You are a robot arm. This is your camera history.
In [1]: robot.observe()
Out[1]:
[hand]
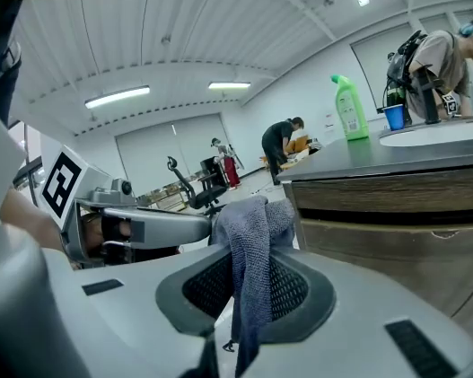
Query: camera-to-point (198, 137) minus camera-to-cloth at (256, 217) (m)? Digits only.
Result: 4.04
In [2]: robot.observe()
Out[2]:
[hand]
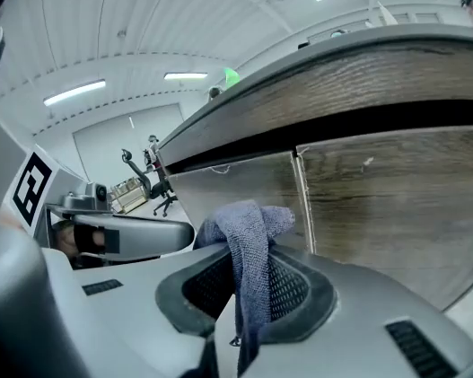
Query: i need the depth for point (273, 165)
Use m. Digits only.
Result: 0.16
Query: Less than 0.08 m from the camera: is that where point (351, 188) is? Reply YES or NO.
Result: NO.
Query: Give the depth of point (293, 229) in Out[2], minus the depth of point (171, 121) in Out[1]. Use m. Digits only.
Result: -3.47
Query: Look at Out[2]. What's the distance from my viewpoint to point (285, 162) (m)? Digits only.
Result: 0.15
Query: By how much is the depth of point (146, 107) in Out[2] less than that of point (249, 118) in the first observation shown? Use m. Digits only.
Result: 1.28
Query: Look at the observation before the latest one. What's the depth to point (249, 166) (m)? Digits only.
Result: 4.95
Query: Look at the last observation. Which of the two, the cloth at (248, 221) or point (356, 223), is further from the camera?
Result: point (356, 223)
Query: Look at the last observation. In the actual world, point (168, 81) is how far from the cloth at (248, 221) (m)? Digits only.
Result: 4.60
